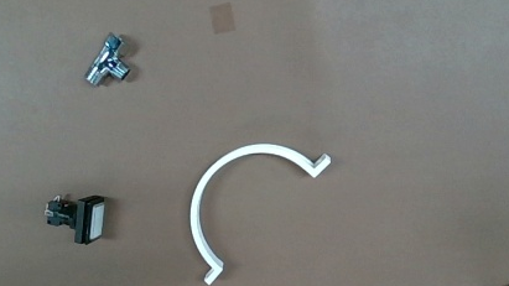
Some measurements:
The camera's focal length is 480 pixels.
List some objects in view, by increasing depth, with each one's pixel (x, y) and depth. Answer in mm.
- black electrical connector: [84, 216], 524 mm
- white curved plastic hook: [216, 264], 542 mm

